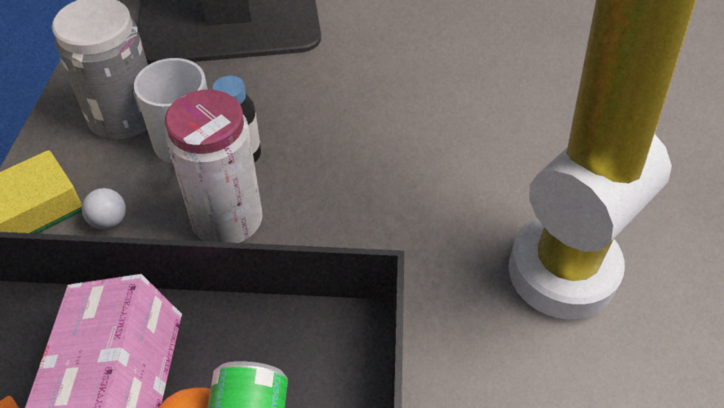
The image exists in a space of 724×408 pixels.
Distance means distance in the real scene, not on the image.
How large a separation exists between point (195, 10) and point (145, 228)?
327 millimetres

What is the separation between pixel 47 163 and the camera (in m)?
0.710

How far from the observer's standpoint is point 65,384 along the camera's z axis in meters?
0.534

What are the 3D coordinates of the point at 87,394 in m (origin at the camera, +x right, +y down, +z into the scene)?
(-0.197, 0.136, 0.521)

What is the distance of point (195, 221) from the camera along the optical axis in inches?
26.61

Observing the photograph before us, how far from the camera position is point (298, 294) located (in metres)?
0.662

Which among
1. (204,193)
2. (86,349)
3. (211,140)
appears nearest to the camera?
(86,349)

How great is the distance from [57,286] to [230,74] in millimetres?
316

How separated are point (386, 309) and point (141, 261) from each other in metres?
0.219

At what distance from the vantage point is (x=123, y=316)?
0.556 m

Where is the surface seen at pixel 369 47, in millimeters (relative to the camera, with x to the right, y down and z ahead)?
(9, -189, 880)

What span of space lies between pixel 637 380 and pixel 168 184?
48.3 cm

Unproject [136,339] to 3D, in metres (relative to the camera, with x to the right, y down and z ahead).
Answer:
(-0.173, 0.104, 0.557)

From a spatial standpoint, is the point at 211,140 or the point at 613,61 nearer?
the point at 613,61

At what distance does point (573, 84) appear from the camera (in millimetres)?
843

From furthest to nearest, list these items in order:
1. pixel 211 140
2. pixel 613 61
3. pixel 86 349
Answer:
1. pixel 211 140
2. pixel 86 349
3. pixel 613 61

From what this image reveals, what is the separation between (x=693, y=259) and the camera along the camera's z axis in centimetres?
69.5

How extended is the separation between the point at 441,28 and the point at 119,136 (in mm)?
407

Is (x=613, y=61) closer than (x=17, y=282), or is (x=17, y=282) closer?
(x=613, y=61)

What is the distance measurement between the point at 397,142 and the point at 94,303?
0.356 metres

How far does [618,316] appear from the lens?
2.153 feet

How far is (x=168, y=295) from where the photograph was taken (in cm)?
66.2

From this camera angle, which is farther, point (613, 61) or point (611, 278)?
point (611, 278)
